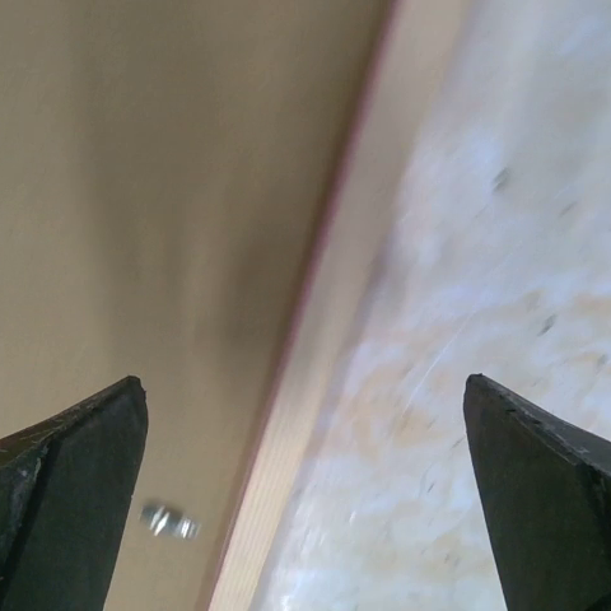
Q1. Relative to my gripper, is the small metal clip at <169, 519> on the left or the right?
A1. The small metal clip at <169, 519> lies to the gripper's left.

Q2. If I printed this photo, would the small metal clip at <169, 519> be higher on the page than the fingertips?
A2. No.

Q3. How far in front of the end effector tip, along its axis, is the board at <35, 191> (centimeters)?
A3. The forward distance from the fingertips along the approach axis to the board at <35, 191> is 4.7 cm.

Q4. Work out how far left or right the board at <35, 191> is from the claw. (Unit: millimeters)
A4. Relative to the jaws, the side-to-side position of the board at <35, 191> is 78 mm left.

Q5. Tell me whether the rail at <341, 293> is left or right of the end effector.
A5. The side of the gripper that the rail at <341, 293> is on is the right.

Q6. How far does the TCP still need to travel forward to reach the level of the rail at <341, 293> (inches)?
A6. In the gripper's forward direction, the gap from the tips to the rail at <341, 293> measures 1.6 in.

